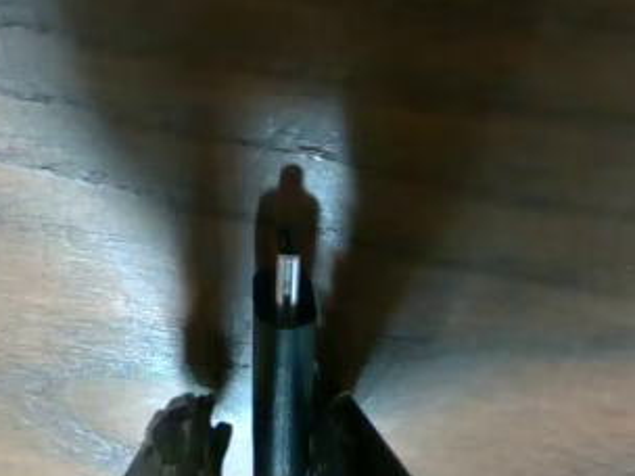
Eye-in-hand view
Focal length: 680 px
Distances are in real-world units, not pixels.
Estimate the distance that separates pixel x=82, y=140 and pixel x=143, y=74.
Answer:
11 millimetres
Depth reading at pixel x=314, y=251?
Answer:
77 millimetres
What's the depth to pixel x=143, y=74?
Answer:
62 millimetres
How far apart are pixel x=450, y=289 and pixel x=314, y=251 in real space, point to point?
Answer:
17 millimetres
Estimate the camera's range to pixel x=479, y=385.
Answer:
94 millimetres
